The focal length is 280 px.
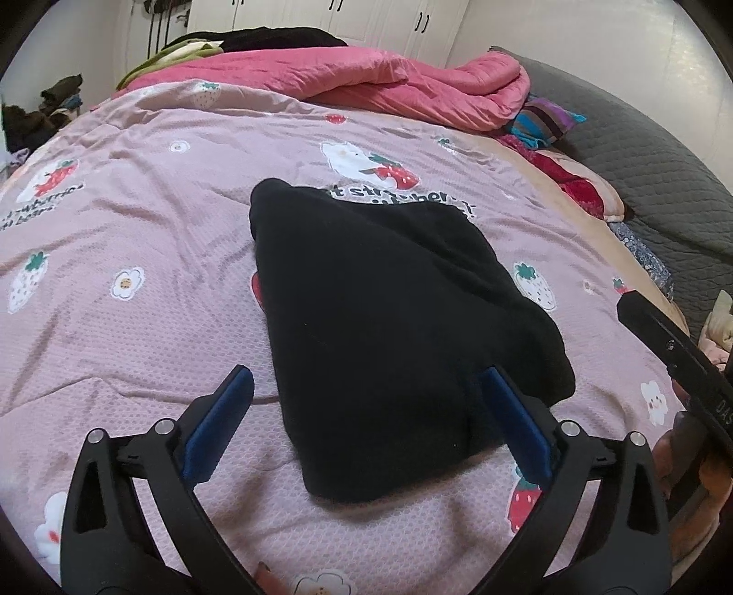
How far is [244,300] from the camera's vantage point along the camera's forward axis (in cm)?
20.4

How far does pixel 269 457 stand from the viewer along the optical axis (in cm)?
13.5

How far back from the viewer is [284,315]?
5.89 inches

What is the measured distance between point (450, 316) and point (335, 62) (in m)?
0.788

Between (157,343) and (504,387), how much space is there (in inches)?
8.16

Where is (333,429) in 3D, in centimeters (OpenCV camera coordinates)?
(-1.5, 6.2, 11.6)

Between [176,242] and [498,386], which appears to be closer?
[498,386]

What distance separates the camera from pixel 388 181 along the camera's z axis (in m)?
0.385

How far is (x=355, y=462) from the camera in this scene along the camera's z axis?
0.111 meters

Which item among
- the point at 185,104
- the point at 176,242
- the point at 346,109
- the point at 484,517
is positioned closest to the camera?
the point at 484,517

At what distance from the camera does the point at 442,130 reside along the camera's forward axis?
0.641 meters

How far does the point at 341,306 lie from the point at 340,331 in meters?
0.015

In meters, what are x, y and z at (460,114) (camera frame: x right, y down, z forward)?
(0.361, -0.677, 0.883)

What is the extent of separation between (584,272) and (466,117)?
830 millimetres

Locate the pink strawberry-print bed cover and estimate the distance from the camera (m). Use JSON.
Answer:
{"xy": [138, 228], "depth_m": 0.207}

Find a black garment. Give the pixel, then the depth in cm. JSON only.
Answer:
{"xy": [388, 321], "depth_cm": 14.5}

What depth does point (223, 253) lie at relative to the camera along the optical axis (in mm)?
226

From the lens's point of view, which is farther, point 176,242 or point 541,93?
point 541,93

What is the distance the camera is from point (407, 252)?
0.627 feet
